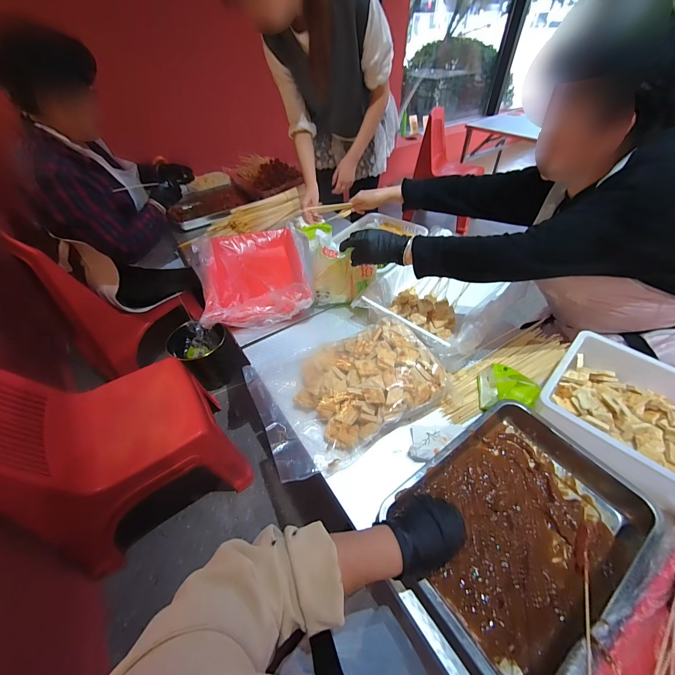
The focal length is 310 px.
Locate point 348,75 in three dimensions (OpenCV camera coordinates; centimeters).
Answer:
(3.4, -83.4, 97.6)

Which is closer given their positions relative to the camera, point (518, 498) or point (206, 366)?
point (518, 498)

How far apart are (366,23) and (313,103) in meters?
0.255

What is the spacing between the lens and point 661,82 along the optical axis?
0.518m

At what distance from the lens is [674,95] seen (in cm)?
53.3

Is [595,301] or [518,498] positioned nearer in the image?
[518,498]

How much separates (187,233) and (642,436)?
1.394 metres

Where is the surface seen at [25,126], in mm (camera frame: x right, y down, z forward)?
(-831, -561, 817)

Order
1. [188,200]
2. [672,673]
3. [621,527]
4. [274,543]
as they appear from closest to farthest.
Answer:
[274,543] → [672,673] → [621,527] → [188,200]

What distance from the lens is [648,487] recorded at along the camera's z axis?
448mm

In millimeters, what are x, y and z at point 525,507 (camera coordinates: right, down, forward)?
(296, 267, 482)

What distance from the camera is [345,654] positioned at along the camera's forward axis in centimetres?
42.8

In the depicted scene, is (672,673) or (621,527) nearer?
(672,673)

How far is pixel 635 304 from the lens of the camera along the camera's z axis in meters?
0.643

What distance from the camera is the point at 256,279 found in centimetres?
90.4

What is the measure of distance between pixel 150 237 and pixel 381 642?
3.897 feet

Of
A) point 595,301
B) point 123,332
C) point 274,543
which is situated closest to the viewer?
point 274,543

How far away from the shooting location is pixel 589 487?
505 mm

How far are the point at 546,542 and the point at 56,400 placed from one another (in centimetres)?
111.6

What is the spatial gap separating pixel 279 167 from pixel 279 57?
40.7 centimetres

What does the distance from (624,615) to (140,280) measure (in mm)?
1425

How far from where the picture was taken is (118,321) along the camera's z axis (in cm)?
117.9

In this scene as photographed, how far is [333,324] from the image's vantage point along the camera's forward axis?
2.656 ft
